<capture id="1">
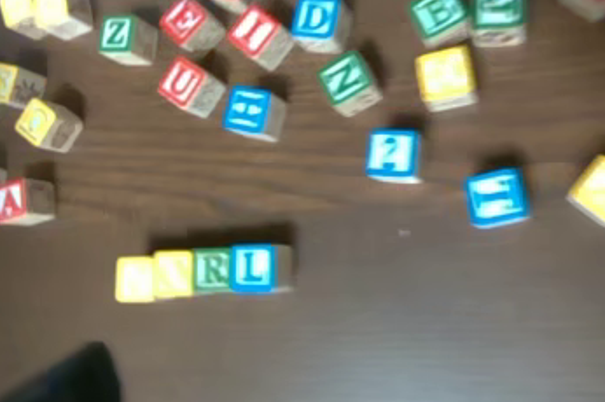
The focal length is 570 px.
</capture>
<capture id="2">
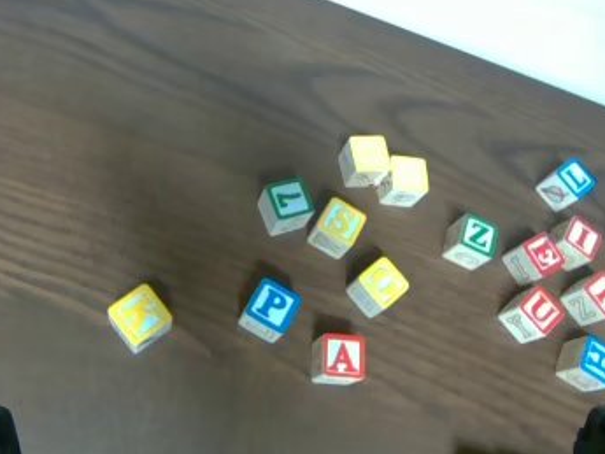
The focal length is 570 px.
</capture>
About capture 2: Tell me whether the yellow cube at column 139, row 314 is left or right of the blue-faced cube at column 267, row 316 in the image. Left
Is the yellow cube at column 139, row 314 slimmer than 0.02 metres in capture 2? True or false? False
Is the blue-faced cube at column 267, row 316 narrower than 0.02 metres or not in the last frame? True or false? False
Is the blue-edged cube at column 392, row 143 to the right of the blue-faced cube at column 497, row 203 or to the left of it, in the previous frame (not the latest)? Left
